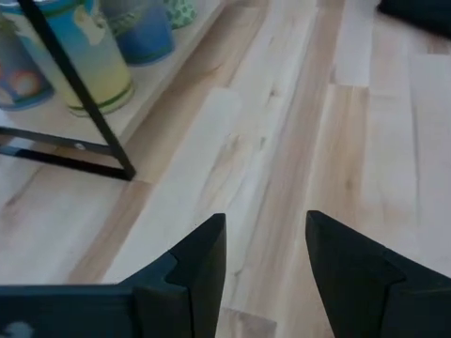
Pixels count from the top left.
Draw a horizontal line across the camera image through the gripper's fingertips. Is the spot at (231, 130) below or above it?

In the camera image, the spot at (231, 130) is above the gripper's fingertips.

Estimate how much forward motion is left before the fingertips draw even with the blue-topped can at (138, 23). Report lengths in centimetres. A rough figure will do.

About 22 cm.

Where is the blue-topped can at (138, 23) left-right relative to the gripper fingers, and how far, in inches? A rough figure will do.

Probably 4 in left.

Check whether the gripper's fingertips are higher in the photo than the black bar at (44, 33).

No.

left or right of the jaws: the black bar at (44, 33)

Left!

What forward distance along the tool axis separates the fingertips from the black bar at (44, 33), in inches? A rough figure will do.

It's 4 in.

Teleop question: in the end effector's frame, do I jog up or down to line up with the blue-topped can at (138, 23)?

The gripper should go up.

